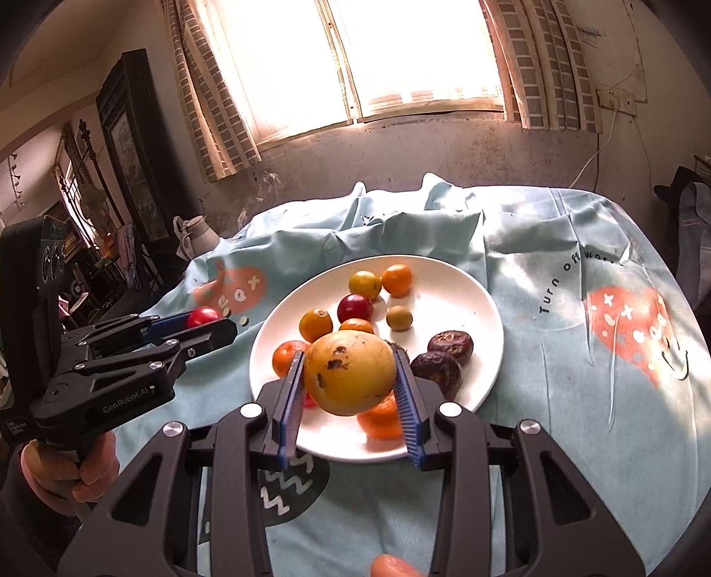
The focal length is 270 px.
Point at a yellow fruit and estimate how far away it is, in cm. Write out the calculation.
Location: (349, 367)
Endpoints: (303, 373), (395, 373)
Size in pixels = 395 - 303 = 92 px
Real size ~ 3.7 cm
Depth = focal length * real size / size in pixels = 270 * 3.7 / 92 = 10.9 cm
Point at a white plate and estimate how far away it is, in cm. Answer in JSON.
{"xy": [445, 299], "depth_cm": 29.9}
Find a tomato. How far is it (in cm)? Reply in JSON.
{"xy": [203, 315], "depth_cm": 16.9}
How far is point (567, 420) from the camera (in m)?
0.148
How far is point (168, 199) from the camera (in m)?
1.217
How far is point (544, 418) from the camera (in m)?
0.158
